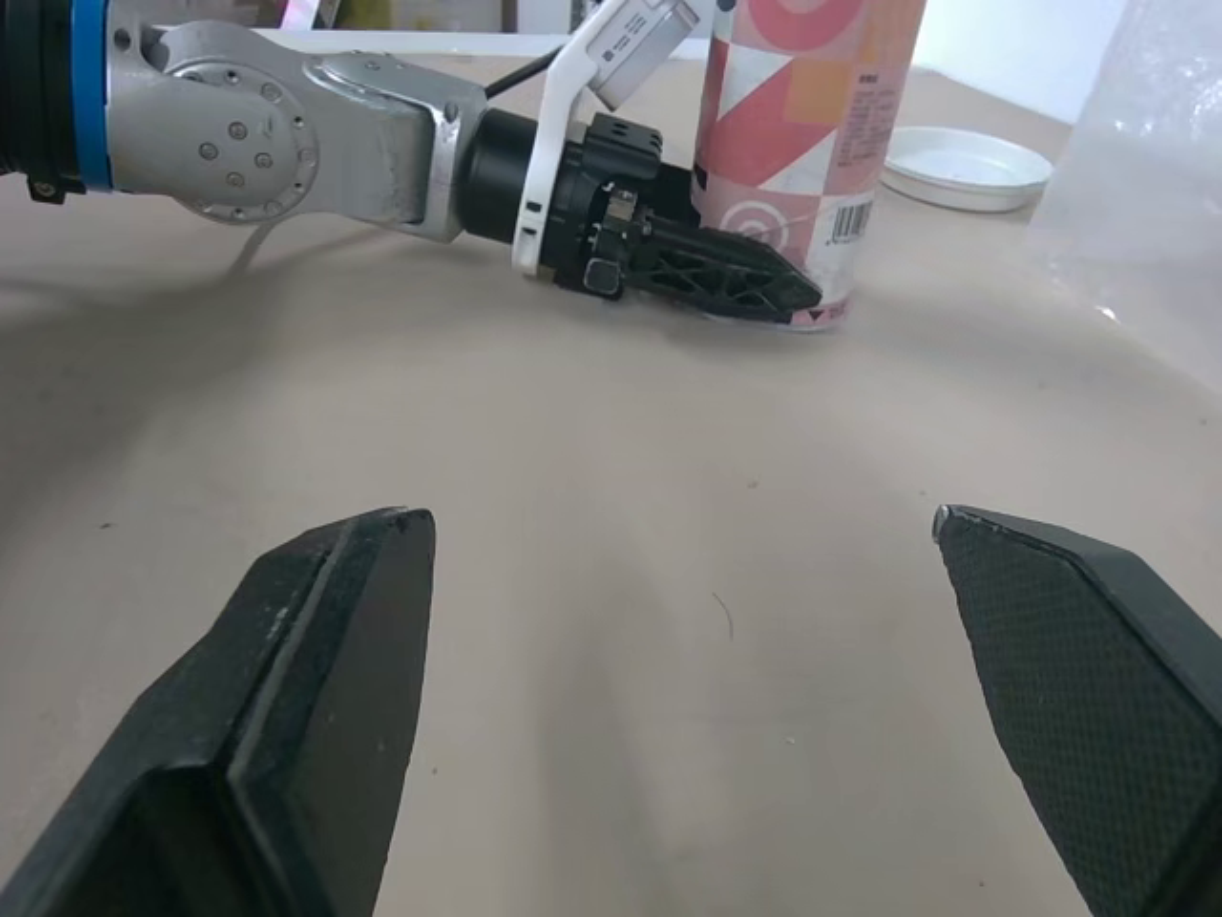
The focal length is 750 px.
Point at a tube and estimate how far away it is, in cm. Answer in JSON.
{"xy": [814, 117], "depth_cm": 22.9}
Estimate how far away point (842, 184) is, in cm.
24.3
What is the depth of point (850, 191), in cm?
24.5
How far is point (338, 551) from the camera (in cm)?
7.4
